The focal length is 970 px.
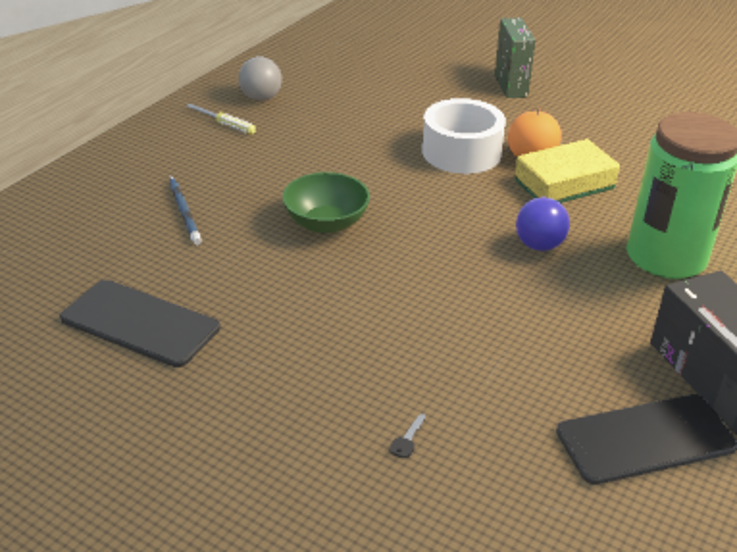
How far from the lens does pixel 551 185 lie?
1.093 m

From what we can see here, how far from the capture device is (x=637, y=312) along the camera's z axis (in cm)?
96.4

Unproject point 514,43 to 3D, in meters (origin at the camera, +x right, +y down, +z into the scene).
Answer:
(0.191, -0.302, 1.269)

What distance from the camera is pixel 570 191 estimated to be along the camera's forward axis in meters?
1.112

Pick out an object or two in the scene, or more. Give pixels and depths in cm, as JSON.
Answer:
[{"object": "jar", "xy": [684, 195], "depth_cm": 94.2}, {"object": "bowl", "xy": [326, 200], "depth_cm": 110.0}, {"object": "phone", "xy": [141, 322], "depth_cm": 92.9}]

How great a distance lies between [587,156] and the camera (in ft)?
3.727

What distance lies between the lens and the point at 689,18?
1.543 m

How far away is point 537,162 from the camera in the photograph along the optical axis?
1124 mm

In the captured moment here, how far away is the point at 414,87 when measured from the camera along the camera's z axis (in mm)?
1339

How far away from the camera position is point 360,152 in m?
1.199

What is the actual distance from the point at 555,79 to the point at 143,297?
0.697 metres

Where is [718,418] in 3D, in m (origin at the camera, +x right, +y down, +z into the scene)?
(0.307, 0.124, 0.838)
